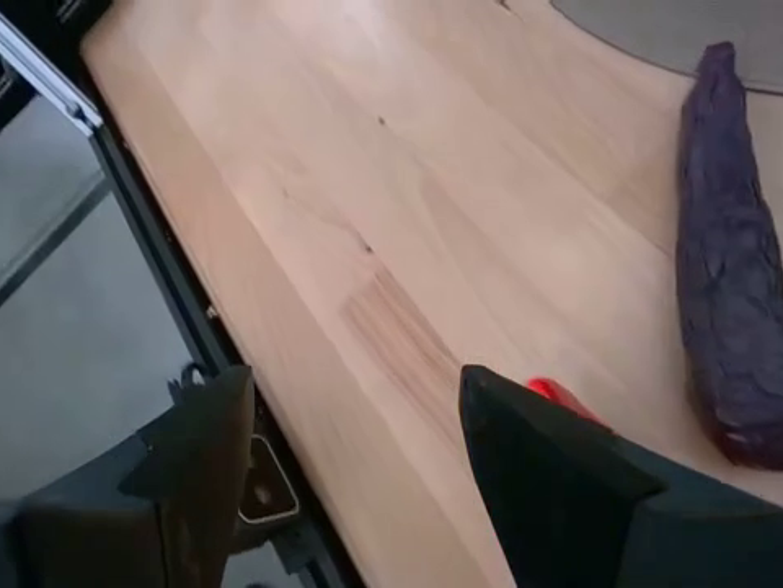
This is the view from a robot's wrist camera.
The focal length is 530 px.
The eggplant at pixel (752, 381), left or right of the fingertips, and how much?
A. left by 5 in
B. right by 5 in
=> B
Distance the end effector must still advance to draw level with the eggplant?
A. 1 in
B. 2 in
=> B
